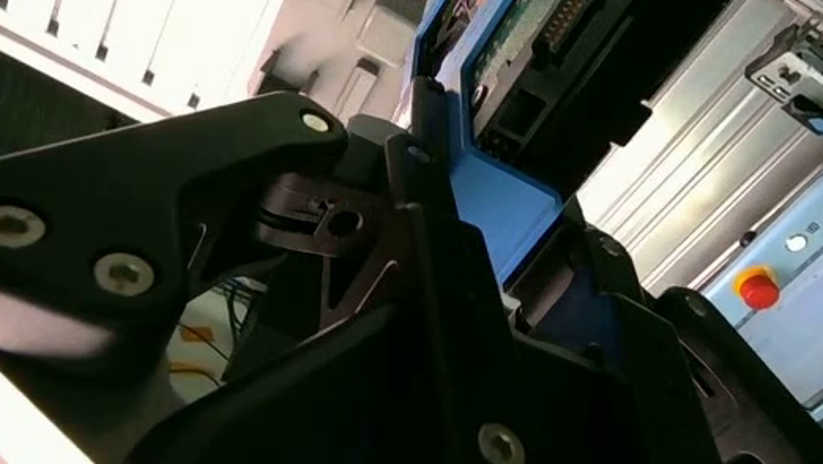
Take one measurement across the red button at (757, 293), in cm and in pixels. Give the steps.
True size ≈ 3.0 cm
Edges: (742, 301), (776, 284)
Size in the image = √((776 - 742)² + (301 - 284)²) = 38 px
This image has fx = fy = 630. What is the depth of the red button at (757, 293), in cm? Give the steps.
Depth = focal length × true size / size in the image = 630 × 3.0 / 38 = 49.7 cm
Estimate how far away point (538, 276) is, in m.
0.136
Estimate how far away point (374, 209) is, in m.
0.112
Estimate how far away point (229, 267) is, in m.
0.101
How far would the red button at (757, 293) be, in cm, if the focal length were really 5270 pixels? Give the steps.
Depth = focal length × true size / size in the image = 5270 × 3.0 / 38 = 416.1 cm
